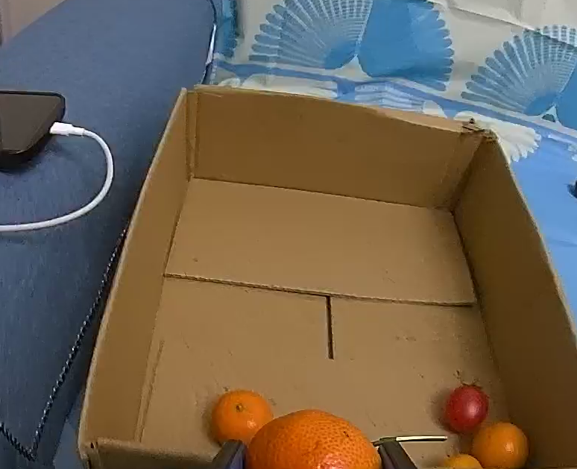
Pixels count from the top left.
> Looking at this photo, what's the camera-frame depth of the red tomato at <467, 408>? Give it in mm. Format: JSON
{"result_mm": 354}
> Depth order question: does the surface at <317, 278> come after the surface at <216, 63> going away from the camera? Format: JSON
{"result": false}
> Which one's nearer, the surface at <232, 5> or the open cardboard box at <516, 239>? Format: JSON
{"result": "open cardboard box at <516, 239>"}
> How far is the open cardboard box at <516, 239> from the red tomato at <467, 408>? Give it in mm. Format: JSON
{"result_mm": 143}
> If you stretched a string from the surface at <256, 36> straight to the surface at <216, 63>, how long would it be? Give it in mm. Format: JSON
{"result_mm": 67}
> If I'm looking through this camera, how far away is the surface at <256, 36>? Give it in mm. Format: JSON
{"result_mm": 729}
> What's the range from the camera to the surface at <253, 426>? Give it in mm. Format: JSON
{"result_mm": 324}
